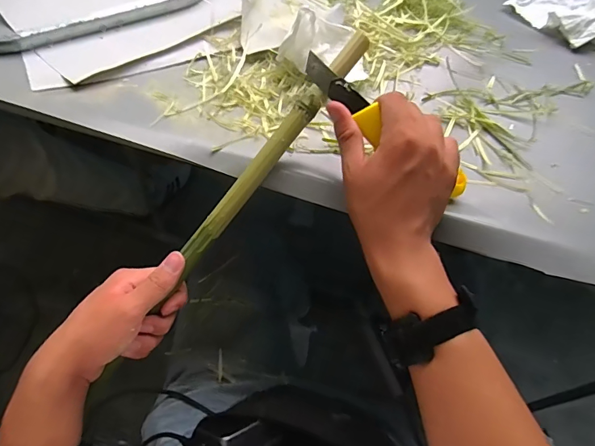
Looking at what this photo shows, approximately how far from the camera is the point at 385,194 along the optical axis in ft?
1.098

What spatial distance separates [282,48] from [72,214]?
0.885 metres

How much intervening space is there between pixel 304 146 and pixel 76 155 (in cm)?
77.3

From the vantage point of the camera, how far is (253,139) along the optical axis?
411mm

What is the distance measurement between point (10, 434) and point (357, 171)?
34.3 centimetres

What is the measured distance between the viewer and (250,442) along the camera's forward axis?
399 mm

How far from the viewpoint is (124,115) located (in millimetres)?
416

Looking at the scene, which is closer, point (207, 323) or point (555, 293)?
point (207, 323)

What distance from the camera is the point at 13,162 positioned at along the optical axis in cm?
85.8

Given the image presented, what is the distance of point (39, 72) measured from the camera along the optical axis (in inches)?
17.49

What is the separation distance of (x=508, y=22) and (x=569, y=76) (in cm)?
11.6

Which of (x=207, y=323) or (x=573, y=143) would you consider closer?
(x=573, y=143)

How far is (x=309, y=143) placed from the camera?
418 millimetres

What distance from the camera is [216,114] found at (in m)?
0.433

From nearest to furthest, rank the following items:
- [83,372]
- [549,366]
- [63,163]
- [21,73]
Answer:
[83,372] → [21,73] → [63,163] → [549,366]

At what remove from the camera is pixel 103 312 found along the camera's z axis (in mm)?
332

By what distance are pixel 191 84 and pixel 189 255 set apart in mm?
203

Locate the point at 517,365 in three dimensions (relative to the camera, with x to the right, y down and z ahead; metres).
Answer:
(0.654, 0.427, 1.253)

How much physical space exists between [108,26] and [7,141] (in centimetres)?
50.1

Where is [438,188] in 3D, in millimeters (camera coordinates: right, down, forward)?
(113, -28, 345)

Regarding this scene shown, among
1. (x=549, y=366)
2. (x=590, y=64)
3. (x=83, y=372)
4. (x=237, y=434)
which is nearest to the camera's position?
(x=83, y=372)

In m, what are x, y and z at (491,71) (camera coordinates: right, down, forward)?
(0.230, -0.180, 0.518)

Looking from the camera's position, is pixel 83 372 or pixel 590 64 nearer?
pixel 83 372
